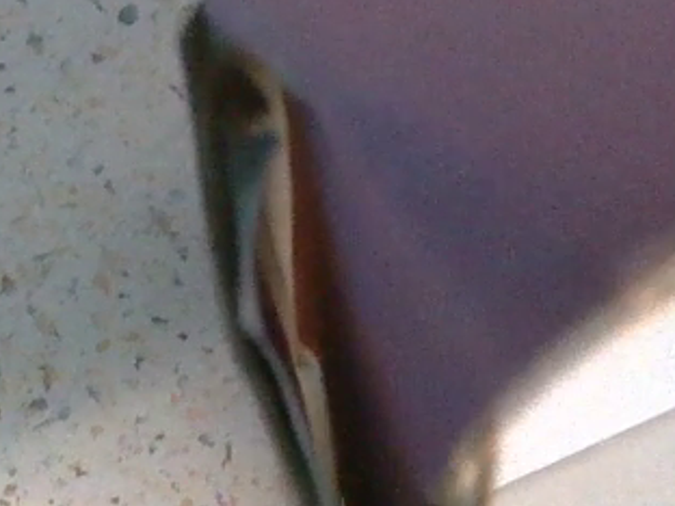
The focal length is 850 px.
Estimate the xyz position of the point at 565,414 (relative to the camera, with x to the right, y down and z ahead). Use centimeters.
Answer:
(4.1, 2.9, 15.0)

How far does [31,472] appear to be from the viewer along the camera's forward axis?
0.457 ft

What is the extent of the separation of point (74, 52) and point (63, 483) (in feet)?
0.235

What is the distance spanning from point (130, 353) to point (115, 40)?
0.052m

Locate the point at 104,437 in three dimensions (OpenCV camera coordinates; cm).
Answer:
(-3.9, 3.1, 14.1)

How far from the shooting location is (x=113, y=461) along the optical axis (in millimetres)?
142

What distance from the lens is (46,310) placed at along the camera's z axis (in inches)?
5.48

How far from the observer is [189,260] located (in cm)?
14.3

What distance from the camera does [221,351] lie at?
0.473 feet

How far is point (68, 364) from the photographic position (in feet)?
0.459

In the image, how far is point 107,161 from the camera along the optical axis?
0.140 m

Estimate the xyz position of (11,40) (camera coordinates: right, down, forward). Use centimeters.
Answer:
(-5.3, -3.4, 13.8)

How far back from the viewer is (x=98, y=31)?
140mm

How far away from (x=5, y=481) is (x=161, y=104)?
0.068 meters

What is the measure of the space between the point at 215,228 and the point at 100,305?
23 millimetres

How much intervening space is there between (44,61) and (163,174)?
1.03 inches

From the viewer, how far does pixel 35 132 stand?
0.454 feet
